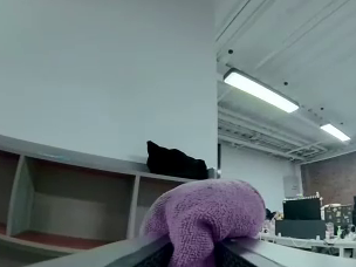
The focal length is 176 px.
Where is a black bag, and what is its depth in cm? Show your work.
Position in the image: (176, 159)
Edge pixels: (147, 155), (208, 175)
Apparent size = √((208 - 147)² + (175 - 155)²) = 64 px
True size ≈ 21.2 cm
Depth = focal length · true size / apparent size = 176 · 21.2 / 64 = 58.3 cm
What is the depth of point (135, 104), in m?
0.667
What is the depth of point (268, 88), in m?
1.893
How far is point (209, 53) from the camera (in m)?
0.977
